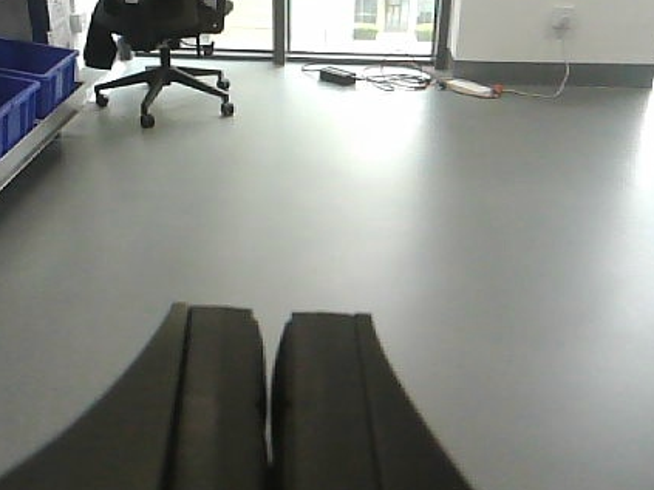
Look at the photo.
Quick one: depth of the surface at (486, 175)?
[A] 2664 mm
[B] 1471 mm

A

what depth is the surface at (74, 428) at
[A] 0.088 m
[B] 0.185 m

A

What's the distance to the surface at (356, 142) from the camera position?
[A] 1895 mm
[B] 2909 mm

B

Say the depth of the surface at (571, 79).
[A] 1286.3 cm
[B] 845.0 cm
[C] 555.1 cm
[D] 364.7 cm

D

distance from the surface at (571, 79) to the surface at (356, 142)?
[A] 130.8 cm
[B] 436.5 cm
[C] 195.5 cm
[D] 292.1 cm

A

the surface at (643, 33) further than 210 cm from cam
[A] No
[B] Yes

B

